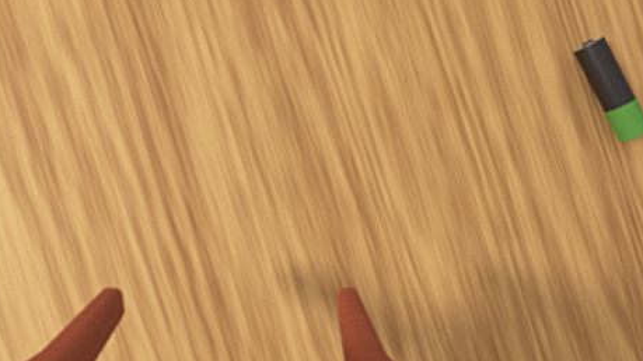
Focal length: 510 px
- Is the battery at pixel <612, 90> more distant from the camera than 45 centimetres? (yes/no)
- No.
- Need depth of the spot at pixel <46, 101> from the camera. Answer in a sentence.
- Its depth is about 19.7 centimetres.
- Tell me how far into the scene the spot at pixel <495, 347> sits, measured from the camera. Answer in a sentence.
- I'd estimate 23.4 centimetres.
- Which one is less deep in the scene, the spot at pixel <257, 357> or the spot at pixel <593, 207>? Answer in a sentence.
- The spot at pixel <257, 357> is in front.
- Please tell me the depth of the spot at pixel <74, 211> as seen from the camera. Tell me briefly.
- About 19.5 centimetres from the camera.
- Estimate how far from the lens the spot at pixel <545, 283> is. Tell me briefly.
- 24.4 centimetres from the camera.
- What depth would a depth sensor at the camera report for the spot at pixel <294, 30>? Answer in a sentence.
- It's roughly 22.5 centimetres from the lens.
